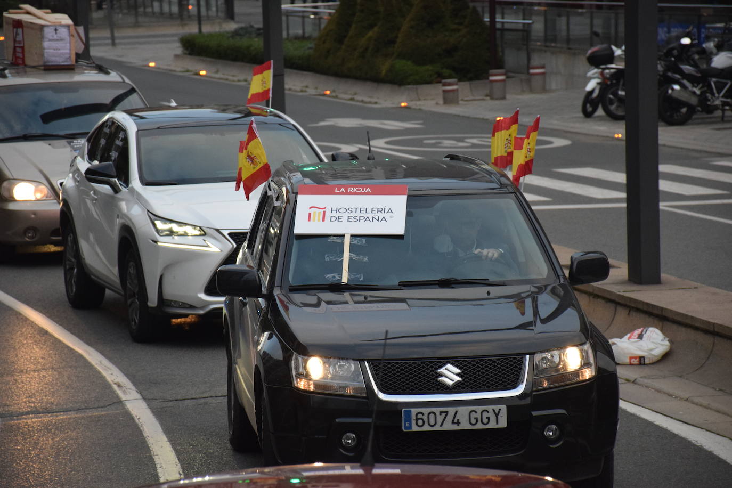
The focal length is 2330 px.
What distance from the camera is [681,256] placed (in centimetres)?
2489

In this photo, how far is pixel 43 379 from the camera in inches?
648

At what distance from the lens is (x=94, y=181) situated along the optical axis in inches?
771

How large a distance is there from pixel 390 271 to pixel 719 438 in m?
2.69

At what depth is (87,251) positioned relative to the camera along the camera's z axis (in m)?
20.9

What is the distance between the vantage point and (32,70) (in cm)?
2911

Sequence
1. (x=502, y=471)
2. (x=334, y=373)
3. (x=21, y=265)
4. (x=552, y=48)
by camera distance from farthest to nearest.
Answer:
(x=552, y=48)
(x=21, y=265)
(x=334, y=373)
(x=502, y=471)

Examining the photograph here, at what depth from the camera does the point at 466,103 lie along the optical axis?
6366cm

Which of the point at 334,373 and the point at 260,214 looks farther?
the point at 260,214

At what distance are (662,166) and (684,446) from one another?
86.7 ft

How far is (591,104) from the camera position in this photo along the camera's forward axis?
5212cm

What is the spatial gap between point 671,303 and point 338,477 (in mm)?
10043

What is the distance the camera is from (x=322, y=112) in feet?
197

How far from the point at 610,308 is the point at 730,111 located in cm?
3583

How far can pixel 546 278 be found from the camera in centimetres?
1144

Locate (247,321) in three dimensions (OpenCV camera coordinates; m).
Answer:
(-0.62, 0.40, 12.12)

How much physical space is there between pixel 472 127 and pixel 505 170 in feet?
103

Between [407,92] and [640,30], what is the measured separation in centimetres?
4683

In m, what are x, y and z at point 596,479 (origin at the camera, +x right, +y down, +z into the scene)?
(1.03, 1.05, 10.44)

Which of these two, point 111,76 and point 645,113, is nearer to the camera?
point 645,113

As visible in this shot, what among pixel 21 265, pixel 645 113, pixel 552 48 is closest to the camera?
pixel 645 113

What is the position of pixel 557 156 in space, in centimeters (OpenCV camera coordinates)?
(352, -160, 4272)
